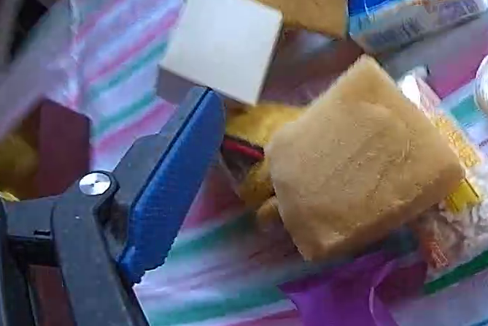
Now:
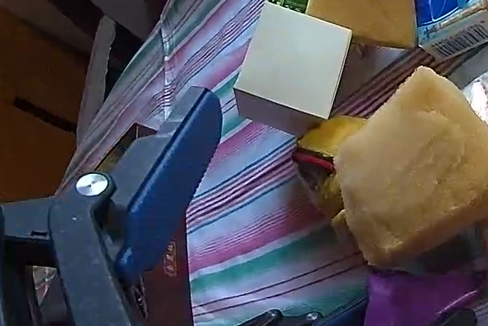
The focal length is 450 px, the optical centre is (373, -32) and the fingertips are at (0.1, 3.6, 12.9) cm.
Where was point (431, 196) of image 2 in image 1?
[374, 190]
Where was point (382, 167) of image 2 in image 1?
[320, 159]
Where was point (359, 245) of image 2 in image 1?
[293, 238]
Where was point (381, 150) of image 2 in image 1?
[319, 142]
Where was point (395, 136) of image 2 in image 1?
[334, 128]
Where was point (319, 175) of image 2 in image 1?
[244, 163]
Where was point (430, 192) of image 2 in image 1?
[372, 187]
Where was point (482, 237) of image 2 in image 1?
[416, 233]
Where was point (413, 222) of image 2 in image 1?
[355, 217]
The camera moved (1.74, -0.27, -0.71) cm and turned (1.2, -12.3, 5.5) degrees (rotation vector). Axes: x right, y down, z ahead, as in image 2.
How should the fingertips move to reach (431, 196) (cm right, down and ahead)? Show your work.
Same point in image 1: (374, 190)
Lens distortion: too large to triangulate
Depth by eye ≈ 14.6 cm
Right of the camera ≈ 2.1 cm
Down from the camera ≈ 8.2 cm
Offset = (right, down, depth) - fingertips = (2.1, 8.2, 14.6) - (0.1, 3.6, 12.9) = (2.0, 4.6, 1.7) cm
Is that point where the fingertips would close? no
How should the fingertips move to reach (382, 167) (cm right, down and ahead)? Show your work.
Same point in image 1: (320, 159)
Lens distortion: large, but it has little effect on this depth
With the camera's turn undone = (320, 159) rotated by (-1.2, 12.3, -5.5) degrees = (436, 170)
Disparity in x = 436 - 382 = 54 px
Pixels from centre = 436 - 373 = 63 px
Depth = (focal length · move right - pixels from centre · move ahead) / disparity = (450 · 1.74 - 63 · (-0.71)) / 54 = (783 - (-44.73)) / 54 = 827.73 / 54 = 15.3 cm
Right of the camera ≈ 0.3 cm
Down from the camera ≈ 7.2 cm
Offset = (right, down, depth) - fingertips = (0.3, 7.2, 15.3) - (0.1, 3.6, 12.9) = (0.2, 3.6, 2.4) cm
Is that point where the fingertips would close? no
